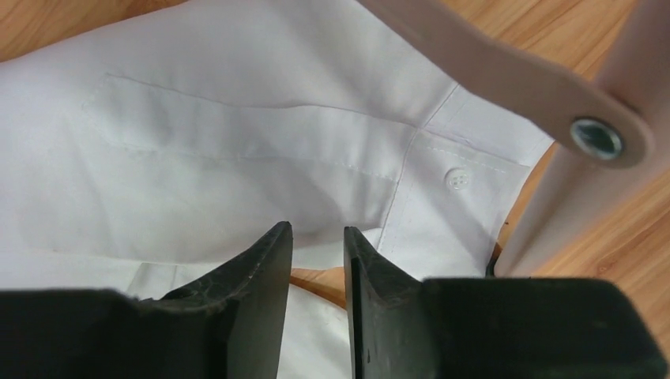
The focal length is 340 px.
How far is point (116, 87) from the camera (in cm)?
13.6
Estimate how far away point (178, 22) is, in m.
0.133
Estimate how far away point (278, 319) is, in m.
0.109
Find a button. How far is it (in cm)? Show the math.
Location: (457, 179)
Edges: (445, 179), (470, 179)
Size in pixels = 470 - 445 = 25 px
Real size ~ 1.3 cm
Depth = focal length * real size / size in pixels = 340 * 1.3 / 25 = 17.7 cm
